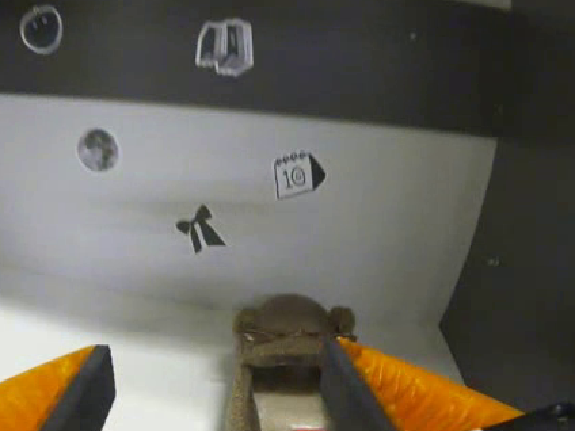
The distance from the camera to point [37, 260] is 386 mm.
Point [328, 33] has a depth from the camera of 298 mm.
Of point [229, 217] and point [304, 22], the more remote from the camera is point [229, 217].
For point [503, 363] versus point [564, 252], closer to the camera is point [564, 252].
Measured point to point, point [37, 260] and point [503, 363] are 432 mm apart.
The image puts point [305, 366] at a depth of 227 mm.
